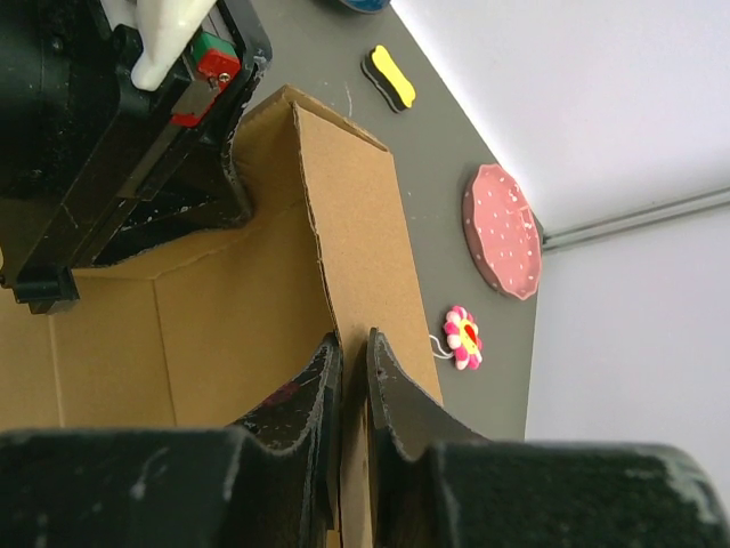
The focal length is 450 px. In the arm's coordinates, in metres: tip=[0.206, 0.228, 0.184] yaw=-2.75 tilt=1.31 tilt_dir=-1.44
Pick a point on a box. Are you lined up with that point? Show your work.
Box: at (180, 336)
Spot straight below the gripper: (162, 377)
Error right in the image ≈ 0.000 m
Error up in the image ≈ 0.022 m
Image right, in the arm's axes = (cos(yaw), sin(yaw)) = (cos(-2.75), sin(-2.75)) = (-0.924, -0.382)
Image up, in the arm's axes = (-sin(yaw), cos(yaw)) = (0.382, -0.924)
Move = error right · image right + error up · image up = 0.000 · (-0.924, -0.382) + 0.022 · (0.382, -0.924) = (0.008, -0.020) m
New position = tip + move = (0.206, 0.228) + (0.008, -0.020) = (0.214, 0.208) m
Distance to move = √(0.008² + (-0.020)²) = 0.022 m
Lined up (within 0.02 m)? 0.022 ≥ 0.02, so no
